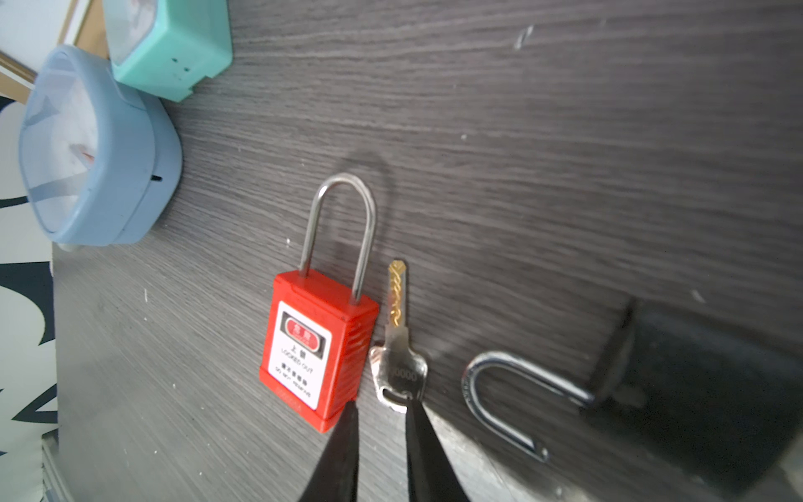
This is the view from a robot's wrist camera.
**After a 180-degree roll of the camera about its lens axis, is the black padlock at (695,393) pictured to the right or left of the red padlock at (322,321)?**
Left

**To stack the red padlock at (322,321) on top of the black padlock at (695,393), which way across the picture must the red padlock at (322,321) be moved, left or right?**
Right

